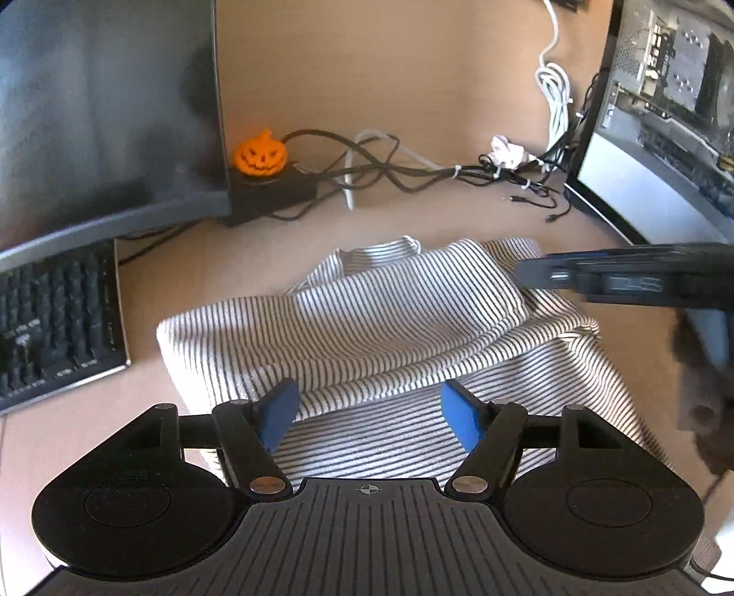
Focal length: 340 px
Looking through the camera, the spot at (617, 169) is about 35 cm away.
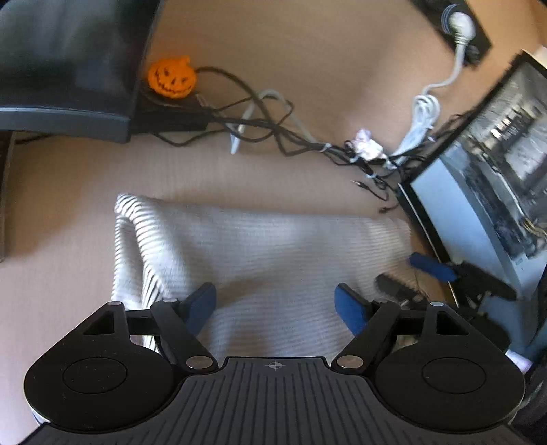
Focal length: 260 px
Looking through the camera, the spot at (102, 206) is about 18 cm away.
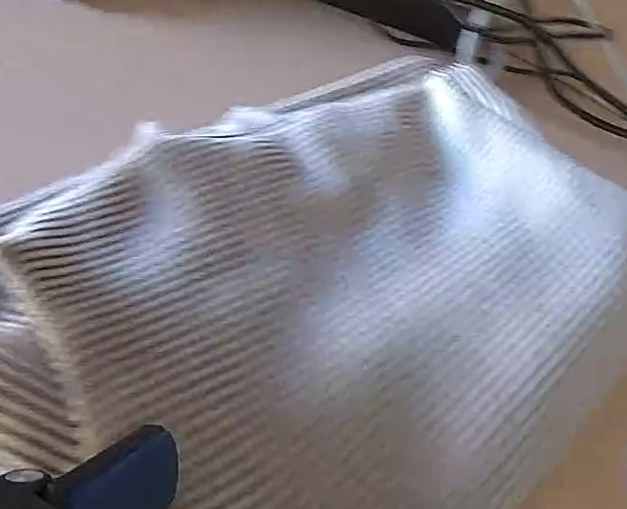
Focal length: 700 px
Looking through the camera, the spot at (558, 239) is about 27 cm away.
